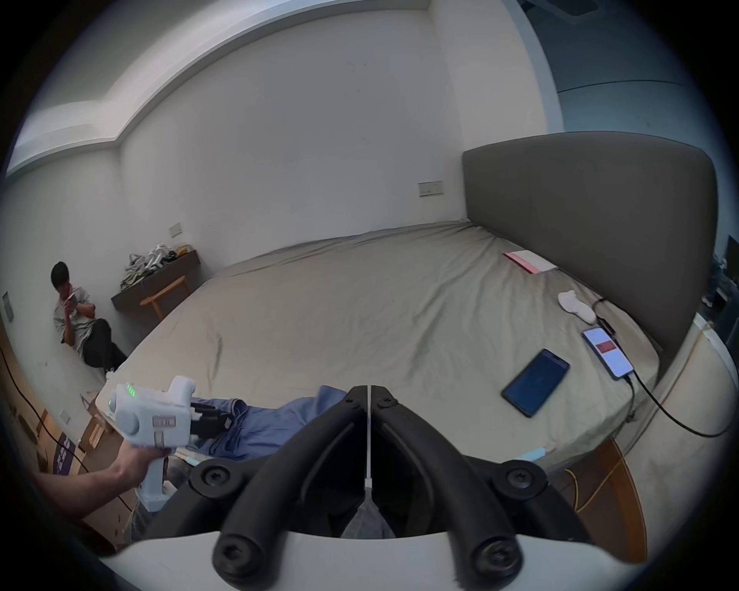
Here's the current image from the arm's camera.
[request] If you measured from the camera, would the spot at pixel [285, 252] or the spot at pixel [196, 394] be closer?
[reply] the spot at pixel [196, 394]
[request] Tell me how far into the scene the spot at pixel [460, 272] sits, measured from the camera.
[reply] 0.735 metres
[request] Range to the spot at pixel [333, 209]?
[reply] 1.428 metres
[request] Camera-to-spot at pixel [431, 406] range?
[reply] 0.337 metres
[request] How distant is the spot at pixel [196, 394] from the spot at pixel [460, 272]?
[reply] 0.905 metres
